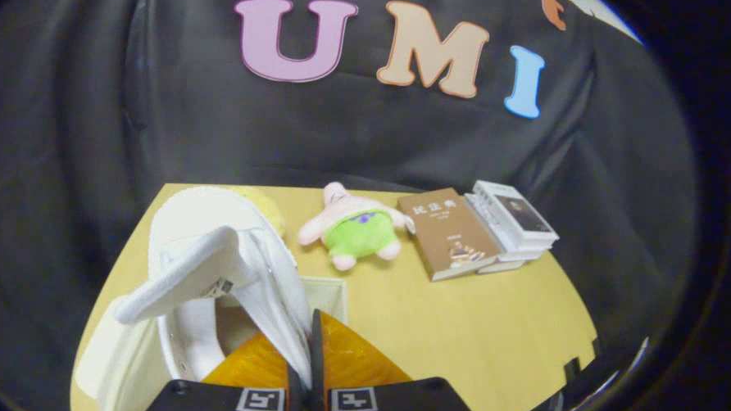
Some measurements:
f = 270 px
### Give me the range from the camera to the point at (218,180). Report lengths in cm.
~79.4 centimeters.

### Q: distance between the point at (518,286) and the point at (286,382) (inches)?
~26.7 inches.

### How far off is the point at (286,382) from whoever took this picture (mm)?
~72 millimeters.

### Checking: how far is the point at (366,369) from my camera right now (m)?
~0.083 meters.

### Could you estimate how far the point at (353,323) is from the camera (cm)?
~41.0 centimeters.

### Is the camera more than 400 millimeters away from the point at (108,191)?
Yes.

